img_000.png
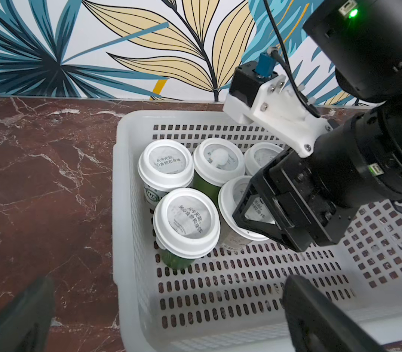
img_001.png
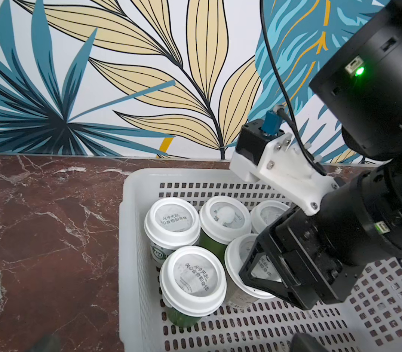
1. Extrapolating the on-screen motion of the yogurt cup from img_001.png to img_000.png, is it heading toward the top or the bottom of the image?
the top
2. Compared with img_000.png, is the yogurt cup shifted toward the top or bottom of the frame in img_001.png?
bottom
